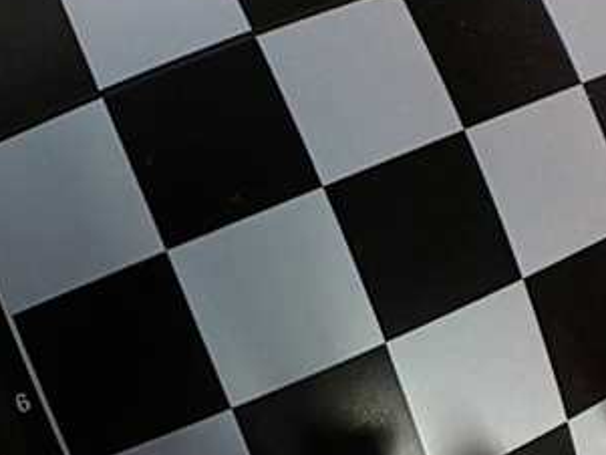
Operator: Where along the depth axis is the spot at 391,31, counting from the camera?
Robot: 5.3 inches from the camera.
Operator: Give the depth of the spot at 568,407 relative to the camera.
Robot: Looks like 5.3 inches.
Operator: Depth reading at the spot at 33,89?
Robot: It's roughly 4.8 inches from the lens.
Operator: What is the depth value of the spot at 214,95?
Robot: It's about 5.0 inches away.
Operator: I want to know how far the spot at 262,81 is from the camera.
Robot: The spot at 262,81 sits about 5.1 inches away.
